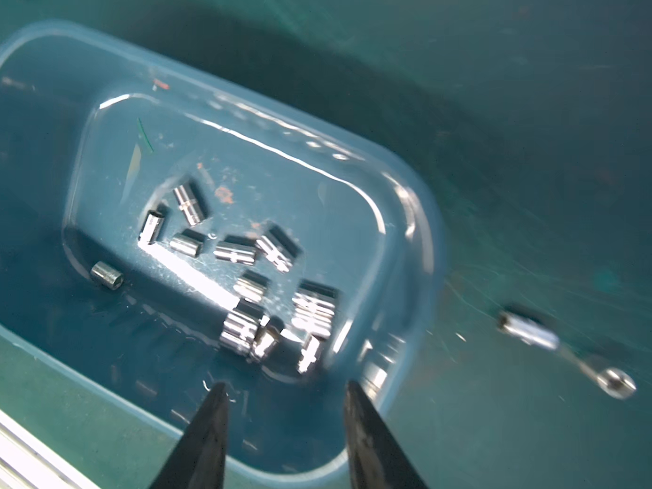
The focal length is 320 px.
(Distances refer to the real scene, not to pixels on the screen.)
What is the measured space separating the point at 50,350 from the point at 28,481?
0.638 feet

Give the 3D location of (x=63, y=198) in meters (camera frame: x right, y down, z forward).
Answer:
(-0.188, -0.031, 0.198)

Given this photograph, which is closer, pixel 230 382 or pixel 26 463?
pixel 230 382

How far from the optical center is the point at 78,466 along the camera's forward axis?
0.791 ft

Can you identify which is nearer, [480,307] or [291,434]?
[291,434]

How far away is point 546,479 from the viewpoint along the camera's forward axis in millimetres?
227

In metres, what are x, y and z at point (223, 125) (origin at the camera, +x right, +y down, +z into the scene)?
(-0.067, -0.073, 0.195)

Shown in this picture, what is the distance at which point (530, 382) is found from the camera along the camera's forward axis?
218mm

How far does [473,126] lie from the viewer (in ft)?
0.65

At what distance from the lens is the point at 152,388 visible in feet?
0.57

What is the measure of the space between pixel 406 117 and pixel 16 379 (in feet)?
1.17

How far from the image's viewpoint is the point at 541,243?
0.21 metres

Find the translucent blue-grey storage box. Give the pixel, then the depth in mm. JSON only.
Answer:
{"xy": [22, 164], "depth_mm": 160}

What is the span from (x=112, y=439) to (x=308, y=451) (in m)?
0.18

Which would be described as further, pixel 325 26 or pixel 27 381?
pixel 27 381

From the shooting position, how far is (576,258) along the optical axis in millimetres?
207

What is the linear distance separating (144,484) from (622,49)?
1.352 feet

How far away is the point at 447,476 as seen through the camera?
23.0 centimetres
